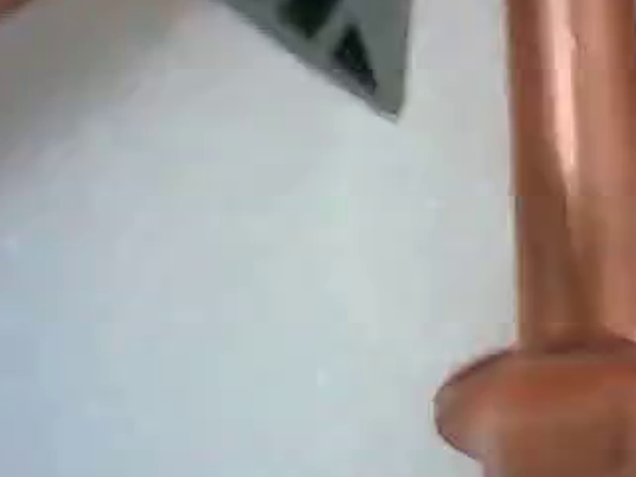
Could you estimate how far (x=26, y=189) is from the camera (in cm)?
16.1

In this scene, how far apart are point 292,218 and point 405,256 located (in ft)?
0.070

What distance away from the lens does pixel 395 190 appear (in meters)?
0.157

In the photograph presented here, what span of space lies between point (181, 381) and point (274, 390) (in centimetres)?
1.8

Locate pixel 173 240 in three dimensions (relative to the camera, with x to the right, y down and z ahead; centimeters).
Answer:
(-2.6, 0.0, 16.2)

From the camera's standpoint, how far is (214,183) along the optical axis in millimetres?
159

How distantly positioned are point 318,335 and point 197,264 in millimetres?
26

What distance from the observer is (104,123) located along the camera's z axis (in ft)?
0.516

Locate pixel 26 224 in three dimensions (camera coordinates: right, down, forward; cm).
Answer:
(-5.2, -0.2, 16.4)

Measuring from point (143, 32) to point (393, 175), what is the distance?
48mm

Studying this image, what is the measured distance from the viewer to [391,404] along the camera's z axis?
168 mm

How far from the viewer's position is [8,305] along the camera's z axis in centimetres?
16.9

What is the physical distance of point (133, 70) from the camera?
15.5 centimetres

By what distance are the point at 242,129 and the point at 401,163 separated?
2.8 centimetres

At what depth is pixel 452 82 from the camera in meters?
0.151

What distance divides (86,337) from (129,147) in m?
0.037

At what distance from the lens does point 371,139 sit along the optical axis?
6.09 inches

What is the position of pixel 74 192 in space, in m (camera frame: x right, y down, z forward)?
(-0.043, -0.008, 0.161)
